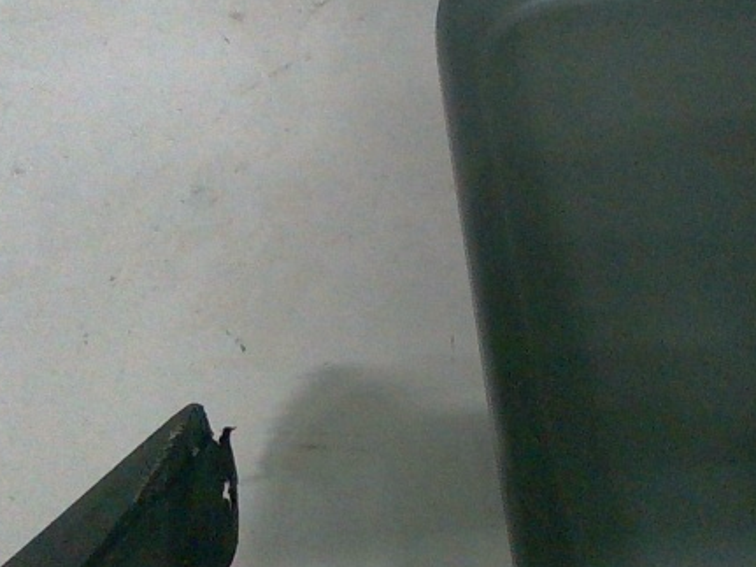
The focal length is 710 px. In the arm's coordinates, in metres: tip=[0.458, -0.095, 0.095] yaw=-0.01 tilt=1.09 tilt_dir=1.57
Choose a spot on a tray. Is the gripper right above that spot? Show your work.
Tray: pixel (739, 176)
Going straight down, the gripper lands at: (494, 440)
Error right in the image ~ 0.050 m
Error up in the image ~ 0.051 m
Image right, in the arm's axes = (cos(yaw), sin(yaw)) = (cos(-0.01), sin(-0.01)) = (1.000, -0.010)
Image up, in the arm's axes = (-sin(yaw), cos(yaw)) = (0.010, 1.000)
Move = error right * image right + error up * image up = 0.050 * (1.000, -0.010) + 0.051 * (0.010, 1.000) = (0.051, 0.050) m
Goal = tip + move = (0.458, -0.095) + (0.051, 0.050) = (0.509, -0.045) m
Length of the move = sqrt(0.051**2 + 0.050**2) = 0.071 m
Lined up (within 0.02 m)? 0.071 >= 0.02, so no
